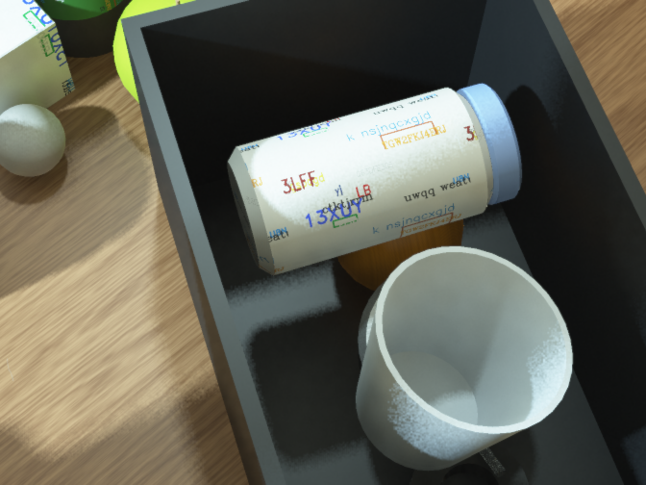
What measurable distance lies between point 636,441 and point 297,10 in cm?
27.8

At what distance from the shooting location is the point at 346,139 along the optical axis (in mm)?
576

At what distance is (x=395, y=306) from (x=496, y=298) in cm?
4.8

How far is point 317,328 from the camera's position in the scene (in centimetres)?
68.8

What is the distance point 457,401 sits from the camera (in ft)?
1.927

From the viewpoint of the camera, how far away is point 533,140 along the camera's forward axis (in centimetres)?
64.0

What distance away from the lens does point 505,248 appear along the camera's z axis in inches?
28.02

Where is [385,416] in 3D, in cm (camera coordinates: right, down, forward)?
(2.7, 7.7, 53.4)

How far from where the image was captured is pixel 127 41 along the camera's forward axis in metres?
0.572

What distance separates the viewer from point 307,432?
66.2 cm

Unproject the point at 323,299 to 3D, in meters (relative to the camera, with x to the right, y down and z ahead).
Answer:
(0.000, 0.033, 0.696)

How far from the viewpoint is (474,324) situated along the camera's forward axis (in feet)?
1.891

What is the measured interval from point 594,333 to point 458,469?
0.335 feet

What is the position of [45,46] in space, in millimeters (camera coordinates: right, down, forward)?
(-161, -113, 703)

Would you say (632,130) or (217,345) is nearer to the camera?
(217,345)

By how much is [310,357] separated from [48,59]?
0.234 meters

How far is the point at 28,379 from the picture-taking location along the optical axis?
2.214 ft

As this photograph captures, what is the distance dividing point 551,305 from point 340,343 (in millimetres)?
172

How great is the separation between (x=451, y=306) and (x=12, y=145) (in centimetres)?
28.2
